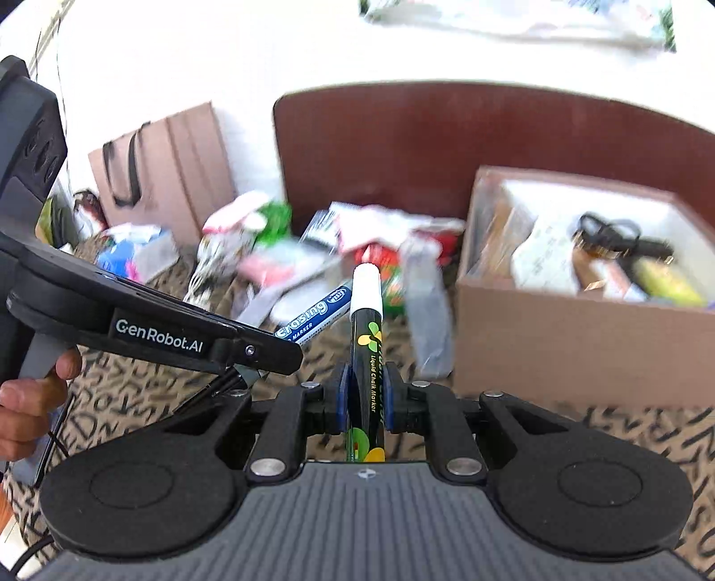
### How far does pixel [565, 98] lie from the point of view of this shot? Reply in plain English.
From where the picture was taken, pixel [565, 98] is about 12.5 inches away.

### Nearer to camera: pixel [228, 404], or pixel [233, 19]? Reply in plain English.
Of pixel [233, 19] and pixel [228, 404], the one nearer the lens is pixel [228, 404].

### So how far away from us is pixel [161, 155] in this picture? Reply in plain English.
Looking through the camera, pixel [161, 155] is about 16.9 inches away.

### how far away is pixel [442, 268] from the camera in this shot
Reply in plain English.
Pixel [442, 268] sits 16.4 inches from the camera.

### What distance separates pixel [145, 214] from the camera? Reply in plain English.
Seen from the camera, pixel [145, 214] lies at a depth of 20.2 inches.

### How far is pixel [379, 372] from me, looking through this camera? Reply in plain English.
Pixel [379, 372] appears at a camera distance of 5.3 inches.

